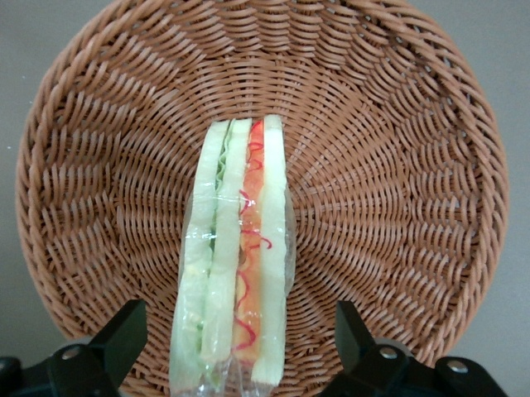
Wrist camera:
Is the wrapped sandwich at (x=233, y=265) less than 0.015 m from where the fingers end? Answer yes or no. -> no
